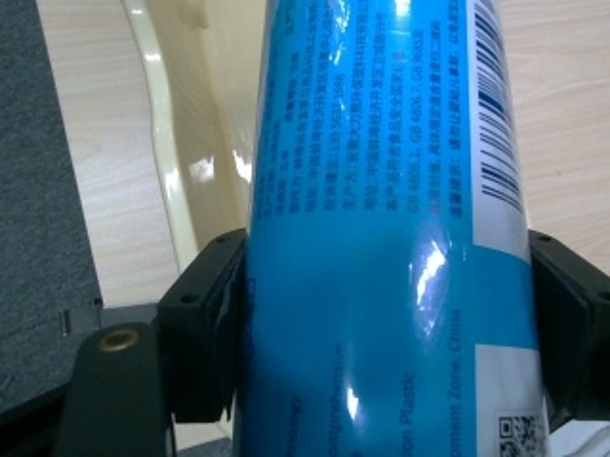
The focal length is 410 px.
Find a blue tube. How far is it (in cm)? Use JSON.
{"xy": [393, 368], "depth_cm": 6.3}
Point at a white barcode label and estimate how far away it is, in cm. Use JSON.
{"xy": [500, 225], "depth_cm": 7.4}
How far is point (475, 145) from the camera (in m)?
0.076
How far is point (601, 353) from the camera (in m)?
0.070
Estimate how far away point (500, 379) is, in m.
0.066
